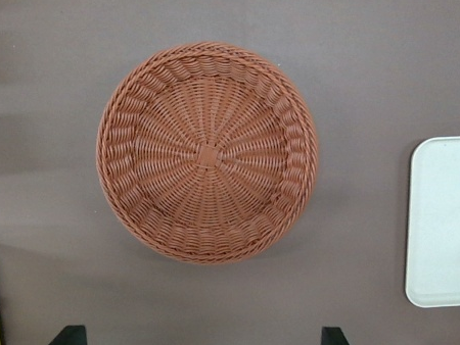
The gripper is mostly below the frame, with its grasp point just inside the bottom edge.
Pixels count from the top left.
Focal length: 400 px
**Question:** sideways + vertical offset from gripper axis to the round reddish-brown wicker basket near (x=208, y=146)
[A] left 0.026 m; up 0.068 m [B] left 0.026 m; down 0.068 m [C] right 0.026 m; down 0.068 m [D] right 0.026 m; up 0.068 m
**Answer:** A

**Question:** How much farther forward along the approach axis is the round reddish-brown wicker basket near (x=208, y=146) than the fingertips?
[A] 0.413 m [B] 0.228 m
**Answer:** A

